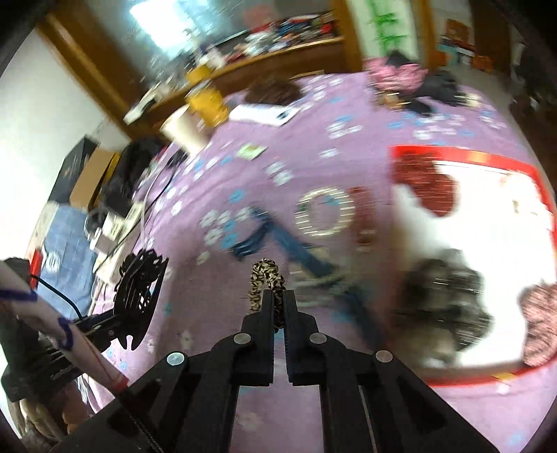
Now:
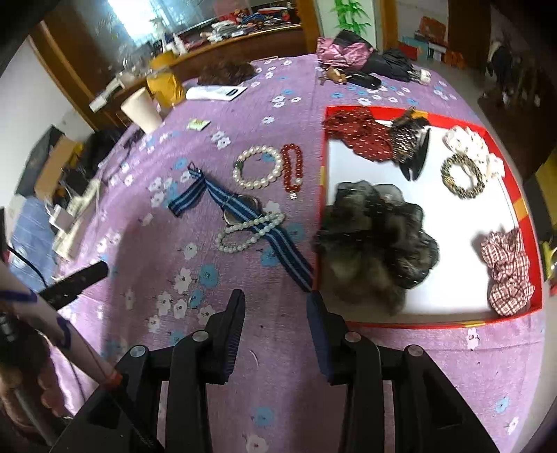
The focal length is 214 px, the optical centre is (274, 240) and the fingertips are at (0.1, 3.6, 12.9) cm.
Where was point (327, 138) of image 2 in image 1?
[395, 182]
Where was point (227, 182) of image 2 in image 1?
[293, 227]
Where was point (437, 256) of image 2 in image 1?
[489, 325]
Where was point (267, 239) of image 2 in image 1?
[340, 298]
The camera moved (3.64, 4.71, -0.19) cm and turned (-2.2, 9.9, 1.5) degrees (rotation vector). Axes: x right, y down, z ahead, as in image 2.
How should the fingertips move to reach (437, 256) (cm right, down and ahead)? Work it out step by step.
Match in image 1: (489, 325)
Lens distortion: too large to triangulate
Depth by eye ≈ 11.9 cm
Right of the camera ≈ 11.4 cm
Down from the camera ≈ 1.1 cm
From the fingertips = (right, down, depth) − fingertips = (11.4, 1.1, 11.9) − (0.1, 3.6, 12.9) = (11.3, -2.5, -1.0) cm
Between the fingers? no
